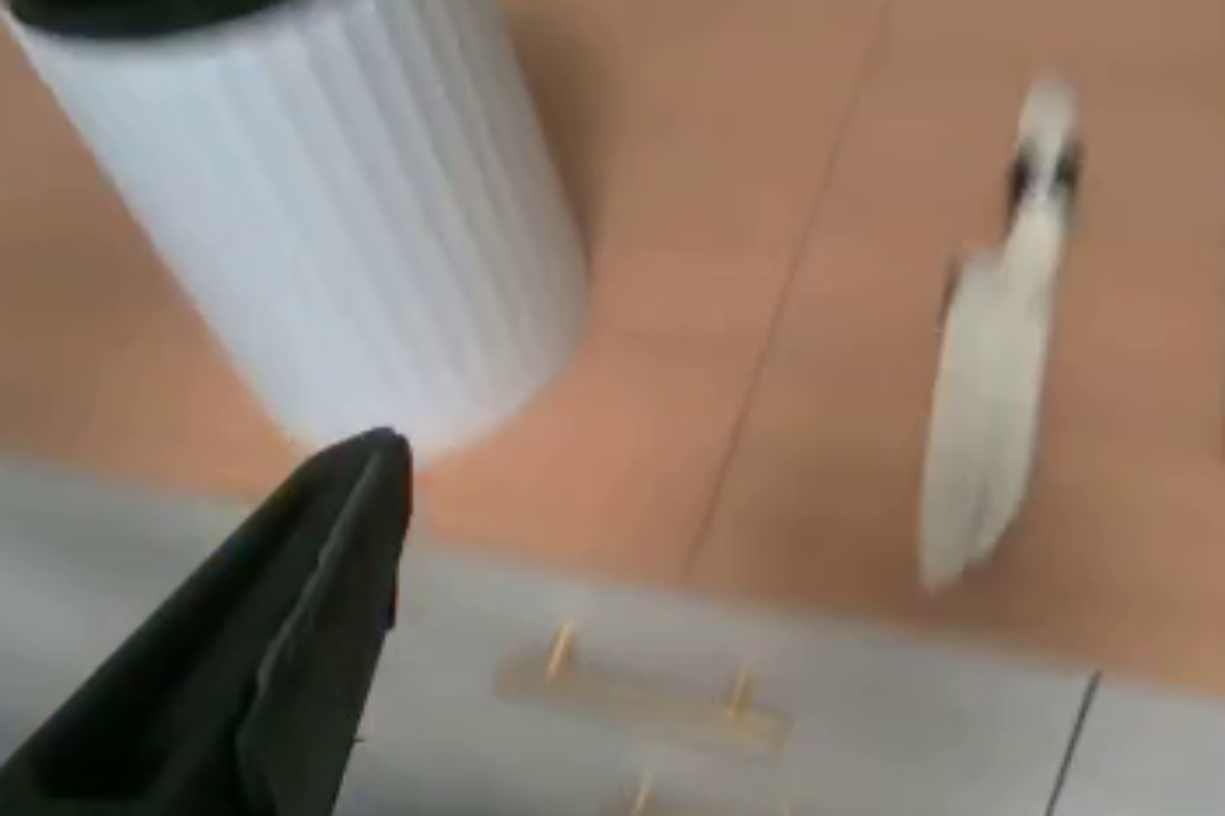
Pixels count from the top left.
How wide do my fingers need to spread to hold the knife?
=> around 4.1cm
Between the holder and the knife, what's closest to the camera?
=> the holder
